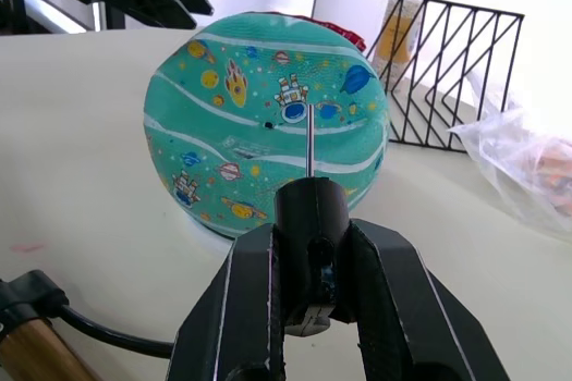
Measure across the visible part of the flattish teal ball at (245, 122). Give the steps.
Physical size ~ 15.3 cm
Edges: (150, 147), (381, 89)
Size in pixels = sqrt((381 - 150)**2 + (147 - 89)**2) = 238 px
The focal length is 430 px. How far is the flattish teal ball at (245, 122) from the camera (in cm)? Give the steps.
Distance = focal length * physical size / size in pixels = 430 * 15.3 / 238 = 27.6 cm
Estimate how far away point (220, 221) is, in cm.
29.4
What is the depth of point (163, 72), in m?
0.28
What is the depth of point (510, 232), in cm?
38.9
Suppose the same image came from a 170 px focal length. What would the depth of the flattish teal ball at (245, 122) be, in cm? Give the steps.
Distance = focal length * physical size / size in pixels = 170 * 15.3 / 238 = 10.9 cm
